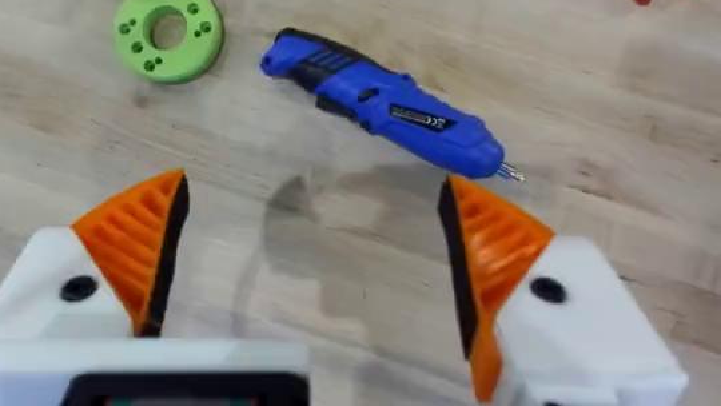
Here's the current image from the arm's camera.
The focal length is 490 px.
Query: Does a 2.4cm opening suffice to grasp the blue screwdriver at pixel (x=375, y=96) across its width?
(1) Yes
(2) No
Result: 2
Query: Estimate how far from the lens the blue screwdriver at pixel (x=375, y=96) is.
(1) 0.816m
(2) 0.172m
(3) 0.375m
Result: 3
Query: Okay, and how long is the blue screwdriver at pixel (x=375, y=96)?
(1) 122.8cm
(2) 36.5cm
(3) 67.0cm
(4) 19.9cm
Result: 4
